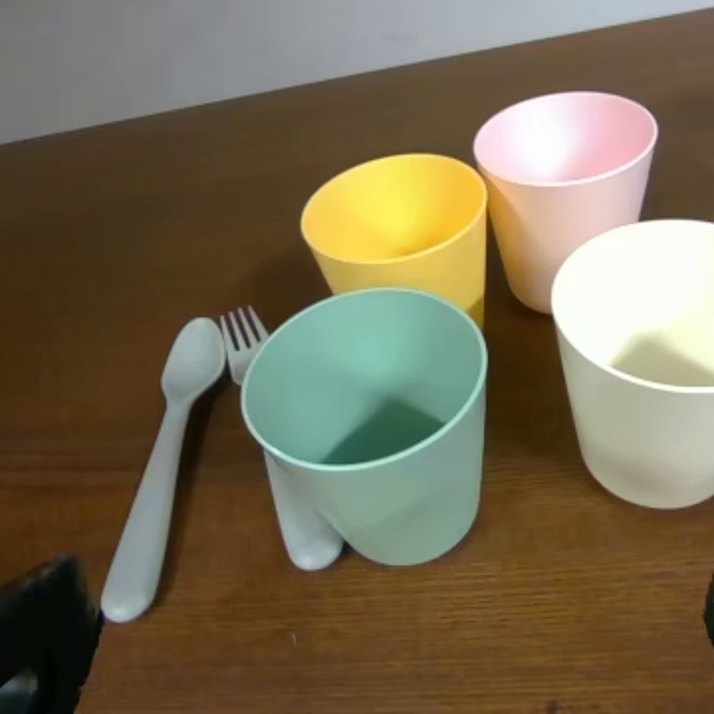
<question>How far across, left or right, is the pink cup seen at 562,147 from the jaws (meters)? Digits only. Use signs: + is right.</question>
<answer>0.074</answer>
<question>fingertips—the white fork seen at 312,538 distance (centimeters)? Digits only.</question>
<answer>16.5</answer>
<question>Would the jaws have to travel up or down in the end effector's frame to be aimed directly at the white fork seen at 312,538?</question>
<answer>down</answer>
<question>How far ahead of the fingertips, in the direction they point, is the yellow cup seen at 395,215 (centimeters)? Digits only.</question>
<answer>22.7</answer>
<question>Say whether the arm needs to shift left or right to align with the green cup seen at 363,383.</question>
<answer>left</answer>
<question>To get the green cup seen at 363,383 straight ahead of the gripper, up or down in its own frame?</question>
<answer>down</answer>
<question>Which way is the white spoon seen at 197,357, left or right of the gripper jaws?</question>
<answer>left</answer>
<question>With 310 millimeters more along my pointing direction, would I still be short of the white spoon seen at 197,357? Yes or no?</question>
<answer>no</answer>
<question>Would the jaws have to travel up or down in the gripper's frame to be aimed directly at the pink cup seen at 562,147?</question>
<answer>up</answer>
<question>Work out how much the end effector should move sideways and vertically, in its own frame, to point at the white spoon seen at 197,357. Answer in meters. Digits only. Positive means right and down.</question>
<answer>[-0.109, 0.074]</answer>
